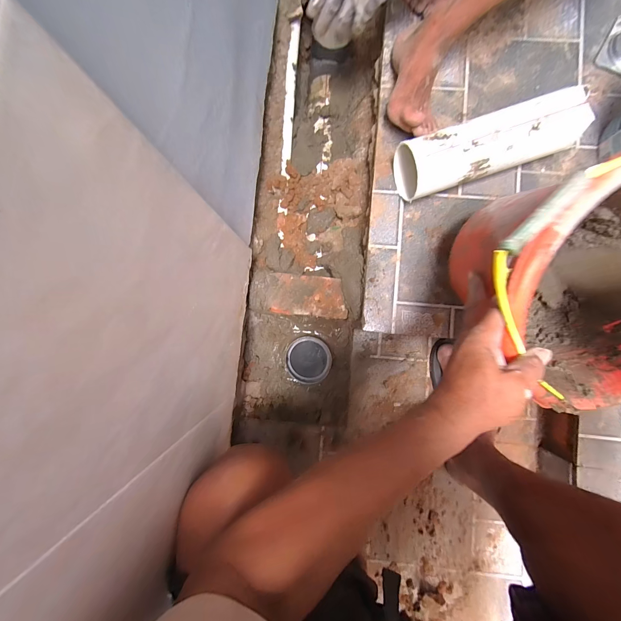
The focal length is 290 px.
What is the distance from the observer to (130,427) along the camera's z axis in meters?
0.214

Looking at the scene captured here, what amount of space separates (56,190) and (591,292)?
59.6 centimetres

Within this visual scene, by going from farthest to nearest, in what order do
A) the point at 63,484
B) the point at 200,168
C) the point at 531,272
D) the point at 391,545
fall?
the point at 391,545
the point at 200,168
the point at 531,272
the point at 63,484

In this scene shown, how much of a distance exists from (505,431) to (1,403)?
27.25 inches

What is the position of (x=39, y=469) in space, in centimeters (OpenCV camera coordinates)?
(-13.7, 8.1, 14.5)

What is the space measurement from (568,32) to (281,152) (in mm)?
567

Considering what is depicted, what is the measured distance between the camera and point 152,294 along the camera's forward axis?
8.84 inches

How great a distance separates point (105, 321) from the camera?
0.181 metres

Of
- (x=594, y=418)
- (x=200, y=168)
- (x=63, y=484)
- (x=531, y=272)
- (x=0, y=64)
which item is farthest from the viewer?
(x=594, y=418)

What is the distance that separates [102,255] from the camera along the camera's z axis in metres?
0.172

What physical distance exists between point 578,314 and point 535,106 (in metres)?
0.321

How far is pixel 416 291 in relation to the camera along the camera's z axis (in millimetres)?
508

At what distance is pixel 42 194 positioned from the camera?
131 mm

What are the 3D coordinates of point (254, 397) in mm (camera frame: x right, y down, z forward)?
(-116, 181, 596)

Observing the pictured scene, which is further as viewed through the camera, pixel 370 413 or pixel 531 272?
pixel 370 413

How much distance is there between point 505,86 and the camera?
0.523 metres

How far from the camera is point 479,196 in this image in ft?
1.678

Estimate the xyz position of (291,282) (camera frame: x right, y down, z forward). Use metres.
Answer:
(-0.037, -0.053, 0.547)

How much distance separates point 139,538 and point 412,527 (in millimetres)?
524

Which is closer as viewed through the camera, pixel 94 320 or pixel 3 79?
pixel 3 79

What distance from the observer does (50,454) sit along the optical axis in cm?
15.0

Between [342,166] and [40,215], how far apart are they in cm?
59.1

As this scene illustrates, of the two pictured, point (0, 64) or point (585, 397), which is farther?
point (585, 397)
